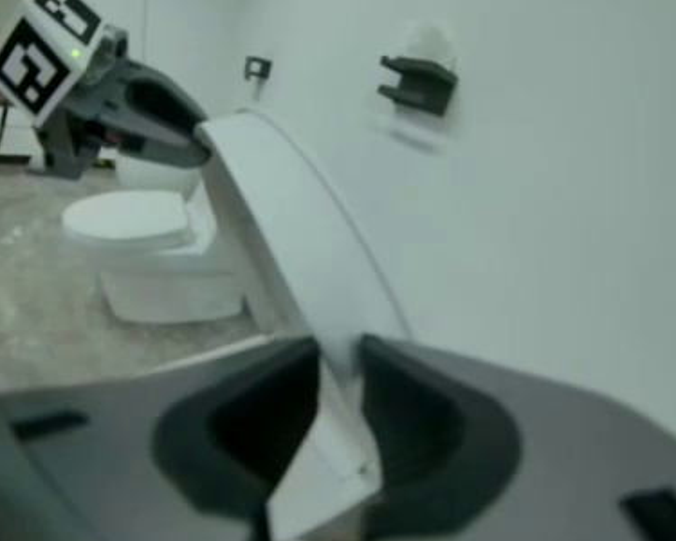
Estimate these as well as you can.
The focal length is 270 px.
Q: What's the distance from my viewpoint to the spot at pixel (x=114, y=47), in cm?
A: Looks like 12.9 centimetres.
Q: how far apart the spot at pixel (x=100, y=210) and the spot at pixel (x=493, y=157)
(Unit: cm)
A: That's roughly 122.2 centimetres.
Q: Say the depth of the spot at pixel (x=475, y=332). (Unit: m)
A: 0.552 metres, roughly.
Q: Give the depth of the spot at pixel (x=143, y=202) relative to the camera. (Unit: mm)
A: 910 millimetres, roughly.
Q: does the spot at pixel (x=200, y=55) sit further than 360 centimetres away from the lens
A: nope
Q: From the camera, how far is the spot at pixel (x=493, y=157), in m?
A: Roughly 0.452 metres from the viewpoint.
